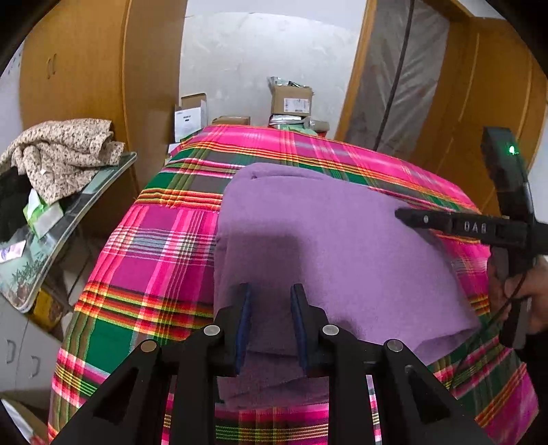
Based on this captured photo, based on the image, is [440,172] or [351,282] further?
[440,172]

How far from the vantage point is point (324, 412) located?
0.095m

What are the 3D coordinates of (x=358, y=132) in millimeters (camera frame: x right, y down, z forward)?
(651, -784, 1372)

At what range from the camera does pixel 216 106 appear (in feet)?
3.319

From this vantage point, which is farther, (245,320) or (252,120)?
(252,120)

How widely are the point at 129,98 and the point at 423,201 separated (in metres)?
0.933

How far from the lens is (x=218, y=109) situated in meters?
1.028

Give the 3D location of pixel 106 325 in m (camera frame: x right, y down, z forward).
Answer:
(-0.122, 0.066, 0.108)

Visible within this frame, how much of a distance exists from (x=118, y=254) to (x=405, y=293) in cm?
24.8

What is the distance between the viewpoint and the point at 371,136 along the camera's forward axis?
1387 mm

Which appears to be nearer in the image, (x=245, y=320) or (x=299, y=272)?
(x=245, y=320)

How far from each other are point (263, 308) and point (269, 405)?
6.0cm

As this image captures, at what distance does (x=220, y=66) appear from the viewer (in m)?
0.845

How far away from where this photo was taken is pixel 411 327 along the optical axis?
125 mm

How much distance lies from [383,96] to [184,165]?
1585 mm

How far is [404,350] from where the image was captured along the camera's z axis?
60mm

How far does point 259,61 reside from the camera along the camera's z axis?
839mm

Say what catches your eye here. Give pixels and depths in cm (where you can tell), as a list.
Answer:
- folded purple fleece garment [325, 240]: 16.1 cm
- glass-topped side worktop [103, 178]
- crumpled beige speckled garment [65, 151]
